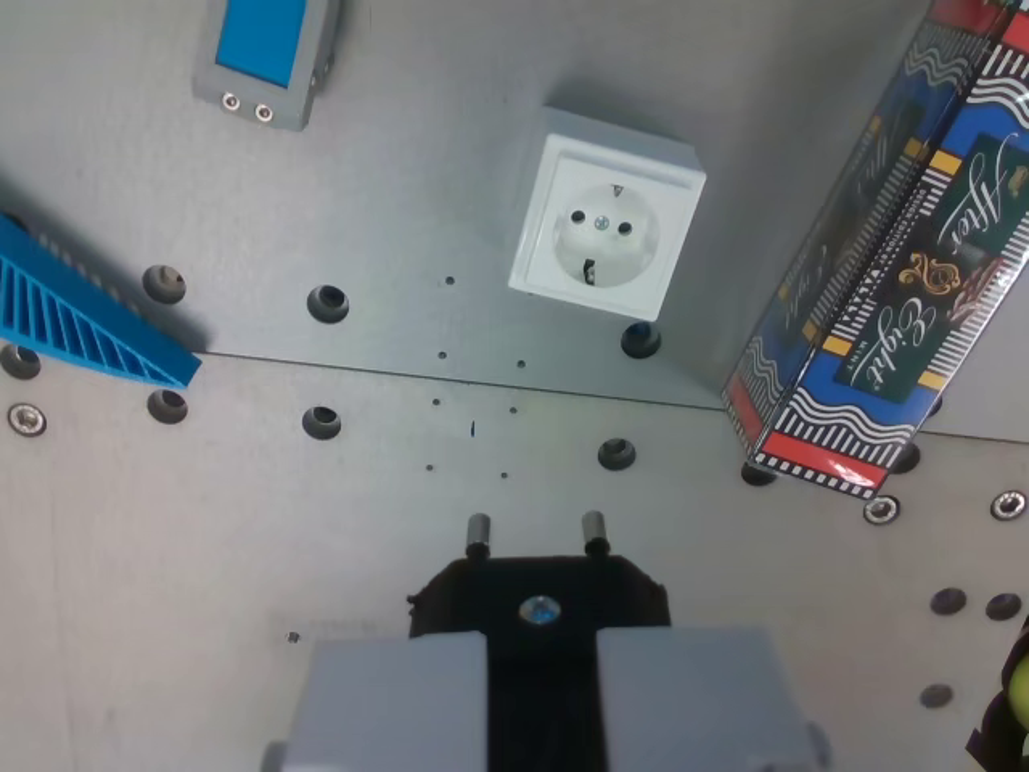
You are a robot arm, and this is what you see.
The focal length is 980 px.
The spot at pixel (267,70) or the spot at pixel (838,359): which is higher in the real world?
The spot at pixel (838,359).
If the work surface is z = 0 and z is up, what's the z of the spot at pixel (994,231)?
~2.5 inches.
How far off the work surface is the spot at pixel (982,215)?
~2.5 inches.
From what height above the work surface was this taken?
~15.8 inches.
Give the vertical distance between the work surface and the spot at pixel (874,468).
~2.4 inches.
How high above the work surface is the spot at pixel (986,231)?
~2.5 inches.
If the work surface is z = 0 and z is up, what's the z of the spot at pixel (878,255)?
~2.4 inches.
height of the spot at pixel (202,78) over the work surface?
~1.5 inches.
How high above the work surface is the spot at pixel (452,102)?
~0.0 inches.
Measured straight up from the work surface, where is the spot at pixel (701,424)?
~0.0 inches.
